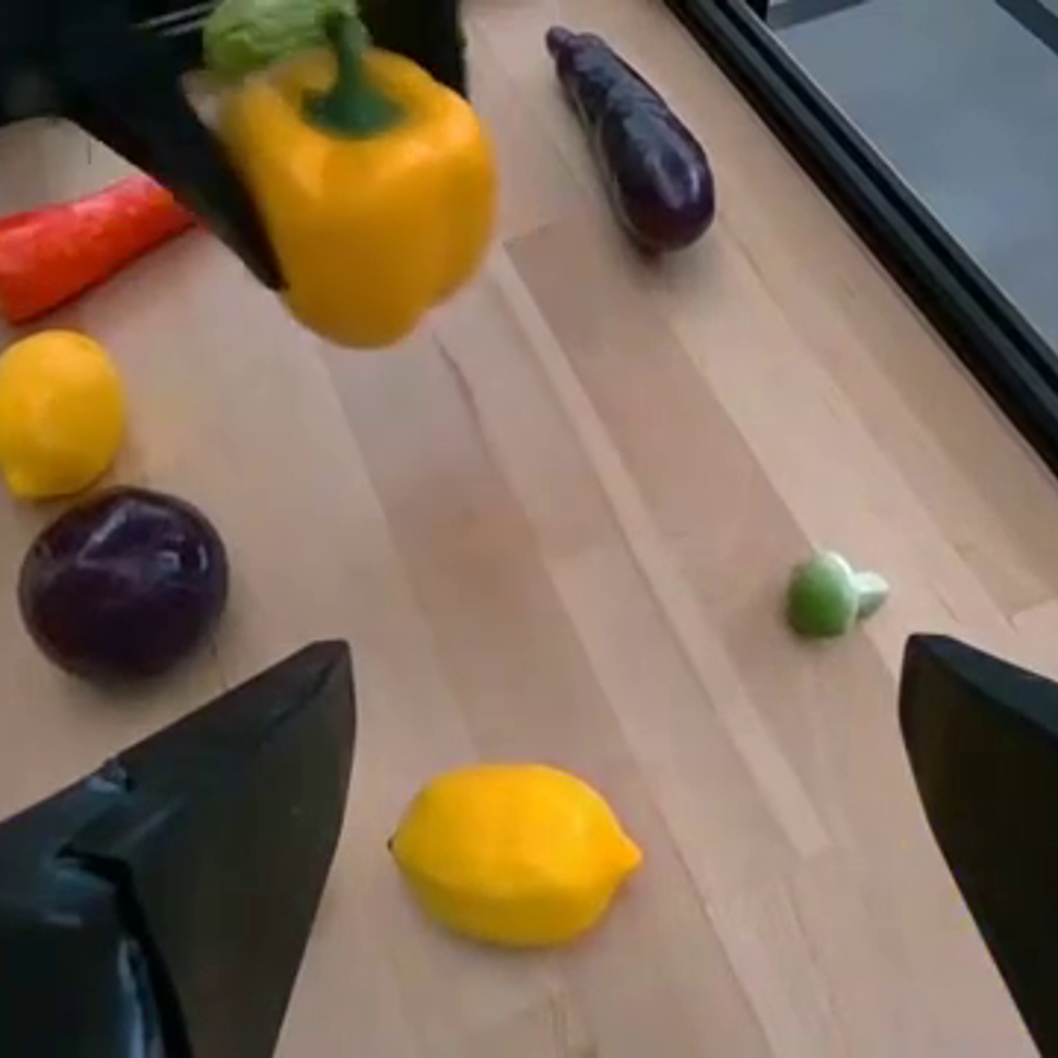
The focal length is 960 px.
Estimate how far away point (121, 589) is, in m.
0.314
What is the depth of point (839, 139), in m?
0.449
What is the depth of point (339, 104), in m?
0.254
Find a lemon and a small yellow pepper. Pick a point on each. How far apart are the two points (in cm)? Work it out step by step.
Lemon: at (515, 850), depth ≈ 26.4 cm
Small yellow pepper: at (360, 148), depth ≈ 24.8 cm
Gap in the image plane ≈ 19.2 cm
Depth gap = 26.4 − 24.8 = 1.6 cm
Straight-line distance = √(gap in the image plane² + depth gap²) = √(19.2² + 1.6²) = 19.3 cm
